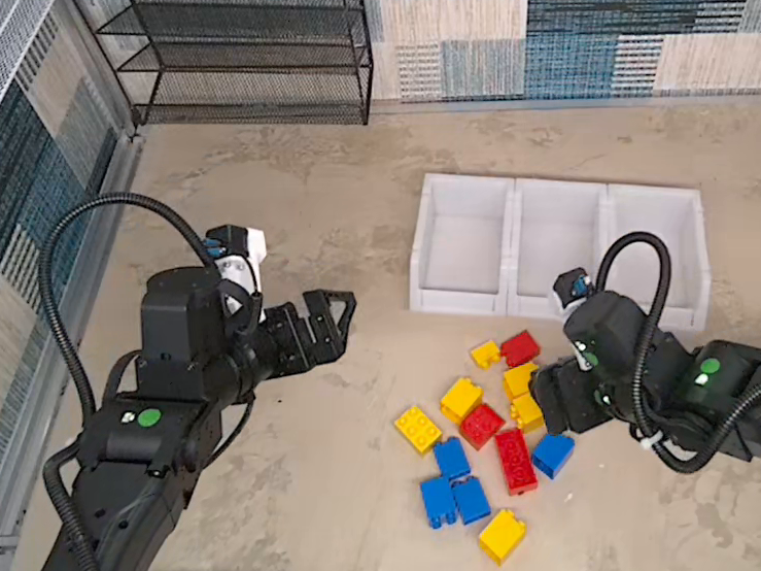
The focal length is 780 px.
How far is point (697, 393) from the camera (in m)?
0.599
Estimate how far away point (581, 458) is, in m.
0.880
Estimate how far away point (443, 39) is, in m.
1.179
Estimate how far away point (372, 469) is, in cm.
88.5
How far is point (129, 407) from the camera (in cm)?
56.8
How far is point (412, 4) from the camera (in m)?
1.126
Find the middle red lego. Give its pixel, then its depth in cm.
(479, 426), 89.1 cm
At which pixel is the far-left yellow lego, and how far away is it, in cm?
(418, 429), 88.7 cm
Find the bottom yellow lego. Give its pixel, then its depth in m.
(504, 534), 0.810 m
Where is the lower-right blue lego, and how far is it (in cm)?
(469, 496), 85.0 cm
